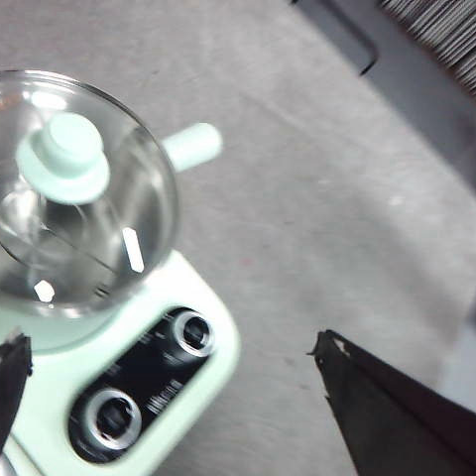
To look directly at the lid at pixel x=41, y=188, should a person facing the camera head-on turn left or right? Right.
When adding a border on one side to centre the mint-green knob, which side is left without a border, left or right? Right.
To push the mint-green knob away from the gripper, which side of it should your hand go on, left or right, as seen from the camera? Right.
